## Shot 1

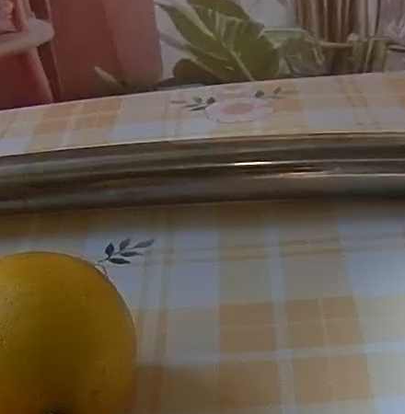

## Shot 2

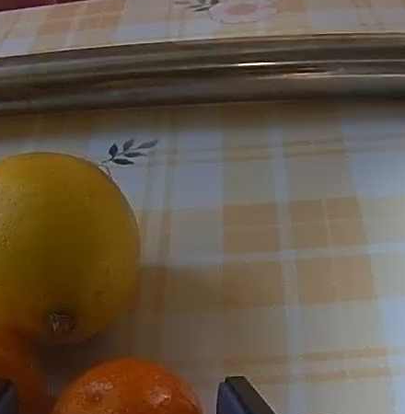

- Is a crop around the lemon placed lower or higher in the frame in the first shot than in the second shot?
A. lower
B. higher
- A. lower
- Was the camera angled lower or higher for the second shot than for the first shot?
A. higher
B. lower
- B. lower
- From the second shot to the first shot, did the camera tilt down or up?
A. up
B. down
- A. up
